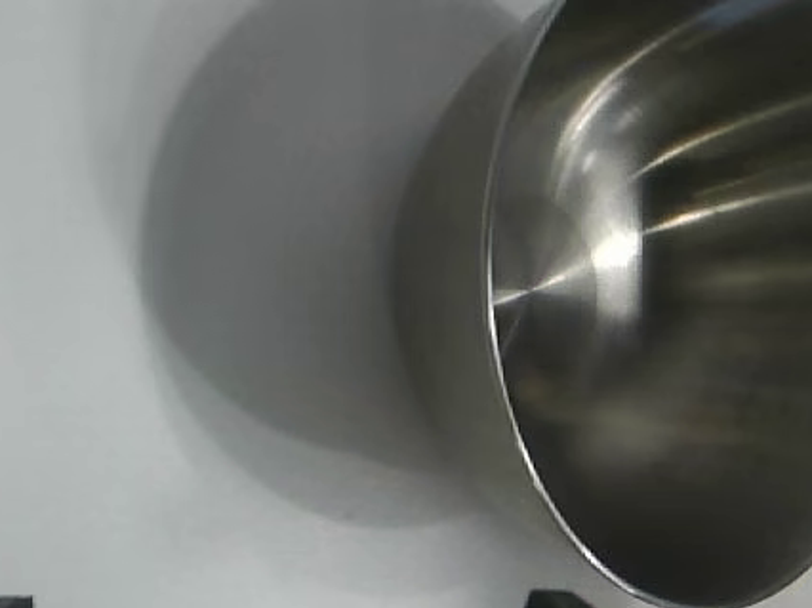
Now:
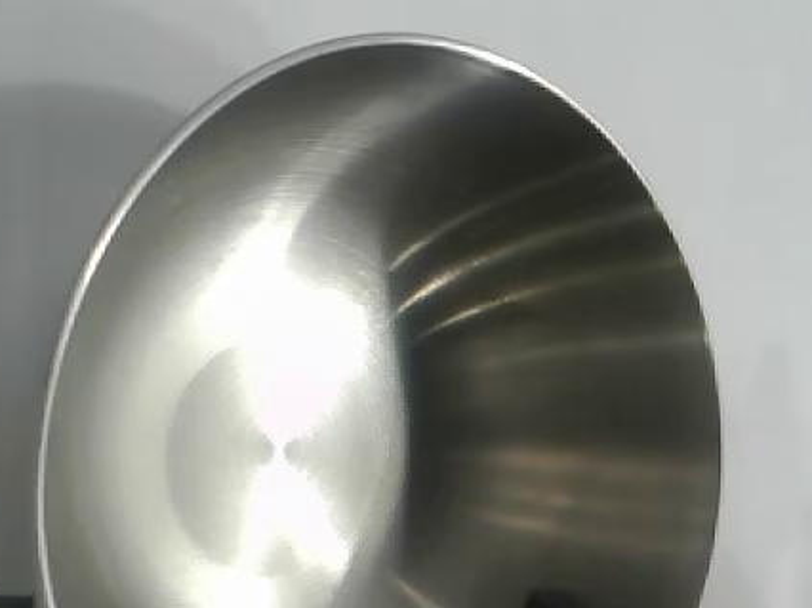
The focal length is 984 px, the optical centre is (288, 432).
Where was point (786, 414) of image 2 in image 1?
hidden
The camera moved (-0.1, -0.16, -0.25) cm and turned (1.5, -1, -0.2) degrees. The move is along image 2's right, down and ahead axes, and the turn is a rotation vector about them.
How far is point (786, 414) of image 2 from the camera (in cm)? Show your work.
Match in image 1: hidden, so can't triangulate
Depth by eye ≈ 41.3 cm
